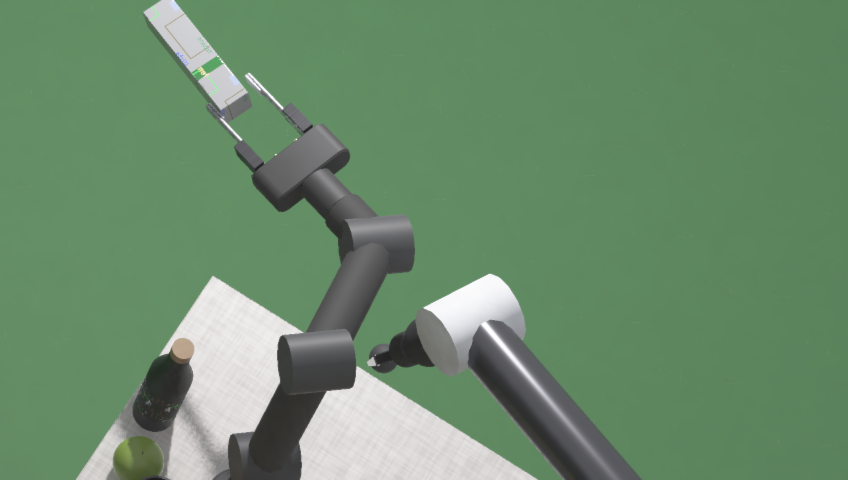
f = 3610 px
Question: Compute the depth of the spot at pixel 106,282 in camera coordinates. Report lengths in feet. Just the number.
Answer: 19.7

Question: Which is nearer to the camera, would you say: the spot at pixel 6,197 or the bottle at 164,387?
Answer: bottle at 164,387

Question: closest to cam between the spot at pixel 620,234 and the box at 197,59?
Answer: box at 197,59

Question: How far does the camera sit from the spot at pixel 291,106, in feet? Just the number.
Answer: 15.5

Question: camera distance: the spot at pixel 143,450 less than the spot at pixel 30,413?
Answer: Yes

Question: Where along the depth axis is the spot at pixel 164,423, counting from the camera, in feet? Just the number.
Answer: 16.1

